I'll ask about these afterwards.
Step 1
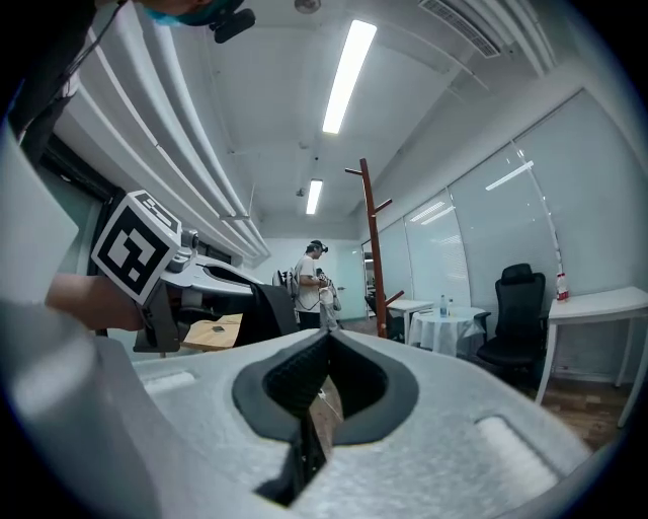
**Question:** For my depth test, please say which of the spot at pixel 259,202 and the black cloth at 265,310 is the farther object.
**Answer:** the spot at pixel 259,202

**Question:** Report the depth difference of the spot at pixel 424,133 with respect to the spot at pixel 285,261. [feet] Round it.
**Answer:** approximately -8 ft

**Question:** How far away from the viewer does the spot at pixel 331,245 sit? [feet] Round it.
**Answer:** approximately 15 ft

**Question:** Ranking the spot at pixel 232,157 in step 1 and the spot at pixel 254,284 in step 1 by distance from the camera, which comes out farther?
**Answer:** the spot at pixel 232,157 in step 1

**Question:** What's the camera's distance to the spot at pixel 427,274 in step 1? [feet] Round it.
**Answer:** approximately 7 ft

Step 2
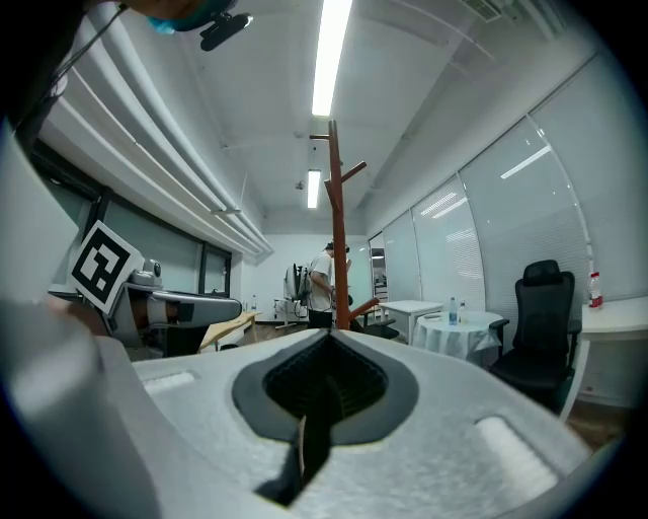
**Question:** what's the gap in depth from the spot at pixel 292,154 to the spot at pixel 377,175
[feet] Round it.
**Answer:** approximately 3 ft

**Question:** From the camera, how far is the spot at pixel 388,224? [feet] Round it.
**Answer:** approximately 11 ft

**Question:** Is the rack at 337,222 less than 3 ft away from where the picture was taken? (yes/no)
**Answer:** yes

